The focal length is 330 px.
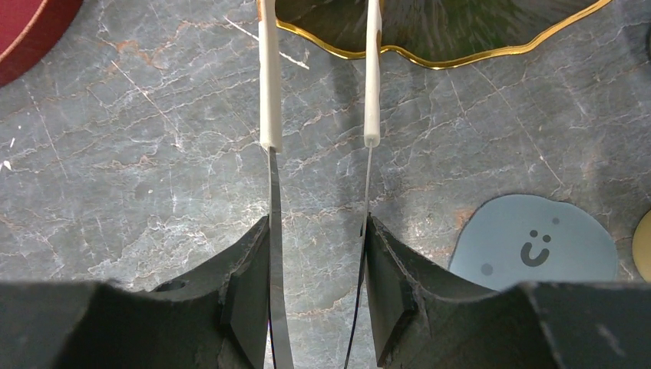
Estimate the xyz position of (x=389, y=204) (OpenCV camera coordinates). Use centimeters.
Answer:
(4.1, 1.2, 20.6)

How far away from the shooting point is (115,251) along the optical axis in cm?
23.7

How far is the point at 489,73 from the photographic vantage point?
0.195 m

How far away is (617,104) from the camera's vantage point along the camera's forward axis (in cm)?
18.5

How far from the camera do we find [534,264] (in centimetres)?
19.2

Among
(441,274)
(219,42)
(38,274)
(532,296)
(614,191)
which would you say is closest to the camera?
(532,296)

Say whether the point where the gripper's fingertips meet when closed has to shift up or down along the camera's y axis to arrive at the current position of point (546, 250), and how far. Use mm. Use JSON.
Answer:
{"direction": "down", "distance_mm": 21}

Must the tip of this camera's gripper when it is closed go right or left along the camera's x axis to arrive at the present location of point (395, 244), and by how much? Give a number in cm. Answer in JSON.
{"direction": "right", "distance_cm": 2.5}

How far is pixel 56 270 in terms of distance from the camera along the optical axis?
0.245 metres

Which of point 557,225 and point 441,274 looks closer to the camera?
point 441,274

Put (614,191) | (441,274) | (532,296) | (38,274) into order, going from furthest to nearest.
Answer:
(38,274), (614,191), (441,274), (532,296)

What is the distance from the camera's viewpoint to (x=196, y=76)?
8.86 inches

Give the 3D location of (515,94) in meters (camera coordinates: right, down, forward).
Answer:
(0.112, -0.053, 0.193)

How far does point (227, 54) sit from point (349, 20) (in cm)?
8.9

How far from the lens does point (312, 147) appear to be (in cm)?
21.3

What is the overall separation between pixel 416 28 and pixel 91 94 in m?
0.227

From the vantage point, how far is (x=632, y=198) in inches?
7.26

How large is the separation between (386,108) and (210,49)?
12.5 centimetres

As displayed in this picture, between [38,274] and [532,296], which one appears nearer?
[532,296]

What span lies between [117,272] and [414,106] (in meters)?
0.235

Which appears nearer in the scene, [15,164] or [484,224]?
[484,224]

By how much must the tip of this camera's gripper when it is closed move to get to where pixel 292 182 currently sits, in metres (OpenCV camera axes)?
(-0.018, -0.019, 0.066)

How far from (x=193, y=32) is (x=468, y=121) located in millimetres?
189

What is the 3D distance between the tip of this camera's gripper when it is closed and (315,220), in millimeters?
64

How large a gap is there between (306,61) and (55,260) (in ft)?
0.769

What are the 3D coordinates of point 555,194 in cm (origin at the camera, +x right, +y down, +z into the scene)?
(13.4, 0.5, 19.0)

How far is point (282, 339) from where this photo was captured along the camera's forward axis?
0.312ft
